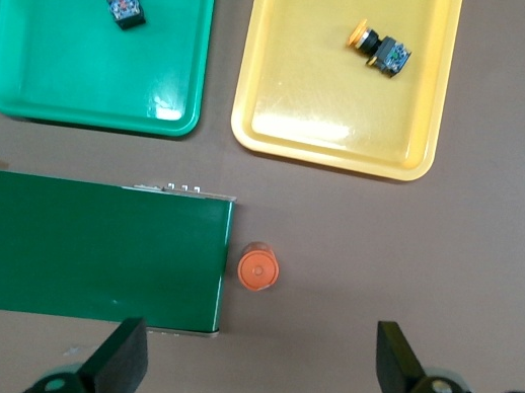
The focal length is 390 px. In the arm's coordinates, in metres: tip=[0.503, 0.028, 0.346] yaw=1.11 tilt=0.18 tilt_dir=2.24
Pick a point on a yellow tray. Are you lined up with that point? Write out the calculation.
Yellow tray: pixel (310, 100)
Spot straight below the gripper: (260, 253)
Error right in the image ≈ 0.068 m
Error up in the image ≈ 0.192 m
Image right, in the arm's axes = (cos(yaw), sin(yaw)) = (cos(1.11), sin(1.11)) = (0.445, 0.896)
Image up, in the arm's axes = (-sin(yaw), cos(yaw)) = (-0.896, 0.445)
Move = error right × image right + error up × image up = 0.068 × (0.445, 0.896) + 0.192 × (-0.896, 0.445) = (-0.142, 0.146) m
Target = tip + move = (0.503, 0.028) + (-0.142, 0.146) = (0.361, 0.174) m
Distance to move = √((-0.142)² + 0.146²) = 0.204 m
Lined up (within 0.02 m)? 0.204 ≥ 0.02, so no
